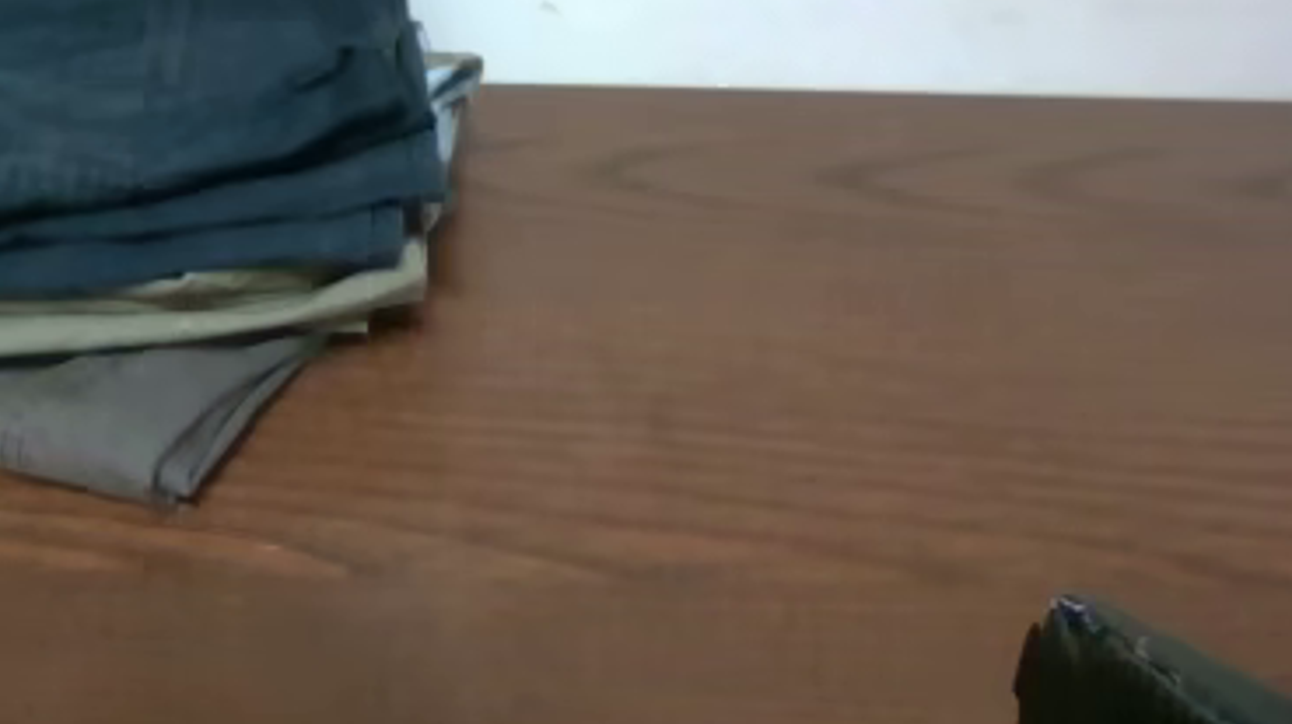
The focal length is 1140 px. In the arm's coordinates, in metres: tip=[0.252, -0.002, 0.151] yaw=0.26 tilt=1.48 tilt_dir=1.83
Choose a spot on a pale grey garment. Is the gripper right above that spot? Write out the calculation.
Pale grey garment: pixel (117, 421)
Where the gripper would land: below the picture
Error right in the picture ~ -0.104 m
Error up in the picture ~ 0.200 m
Picture right, in the arm's axes = (cos(yaw), sin(yaw)) = (cos(0.26), sin(0.26)) = (0.966, 0.257)
Picture up, in the arm's axes = (-sin(yaw), cos(yaw)) = (-0.257, 0.966)
Move = error right * picture right + error up * picture up = -0.104 * (0.966, 0.257) + 0.200 * (-0.257, 0.966) = (-0.152, 0.166) m
Goal = tip + move = (0.252, -0.002) + (-0.152, 0.166) = (0.100, 0.164) m
Distance to move = sqrt((-0.152)**2 + 0.166**2) = 0.225 m
Lined up (within 0.02 m)? 0.225 >= 0.02, so no
